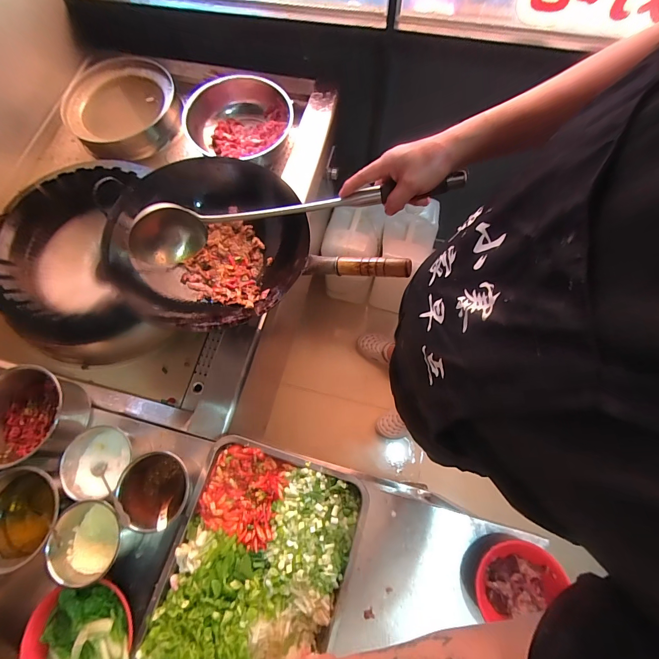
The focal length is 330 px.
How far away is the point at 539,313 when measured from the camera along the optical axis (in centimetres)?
21.4

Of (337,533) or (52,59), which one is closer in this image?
(337,533)

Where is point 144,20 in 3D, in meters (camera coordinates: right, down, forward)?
(-0.553, -0.921, 0.983)

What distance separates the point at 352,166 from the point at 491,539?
105.3 centimetres

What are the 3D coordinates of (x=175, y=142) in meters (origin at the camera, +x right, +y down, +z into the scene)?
(-0.456, -0.556, 0.977)

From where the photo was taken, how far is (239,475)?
1.892 feet

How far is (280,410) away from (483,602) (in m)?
0.953

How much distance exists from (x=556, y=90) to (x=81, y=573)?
93.3cm

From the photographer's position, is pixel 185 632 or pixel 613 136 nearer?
pixel 613 136

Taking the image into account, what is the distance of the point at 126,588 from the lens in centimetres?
55.1

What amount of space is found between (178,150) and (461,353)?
1044mm

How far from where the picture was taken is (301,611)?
0.519 meters

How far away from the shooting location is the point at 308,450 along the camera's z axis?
1.355 meters

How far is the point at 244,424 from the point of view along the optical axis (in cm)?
130.4

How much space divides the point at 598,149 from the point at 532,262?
2.91 inches

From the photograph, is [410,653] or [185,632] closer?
[410,653]

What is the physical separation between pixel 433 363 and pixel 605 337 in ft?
0.537

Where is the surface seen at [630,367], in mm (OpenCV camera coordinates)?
(147, 19, 161)

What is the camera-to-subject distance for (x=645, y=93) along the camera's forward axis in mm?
190

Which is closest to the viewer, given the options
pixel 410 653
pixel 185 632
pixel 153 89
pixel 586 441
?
pixel 586 441

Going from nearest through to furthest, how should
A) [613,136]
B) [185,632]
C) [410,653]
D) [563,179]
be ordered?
1. [613,136]
2. [563,179]
3. [410,653]
4. [185,632]

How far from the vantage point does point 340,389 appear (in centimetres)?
139.7

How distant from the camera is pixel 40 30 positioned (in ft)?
3.316
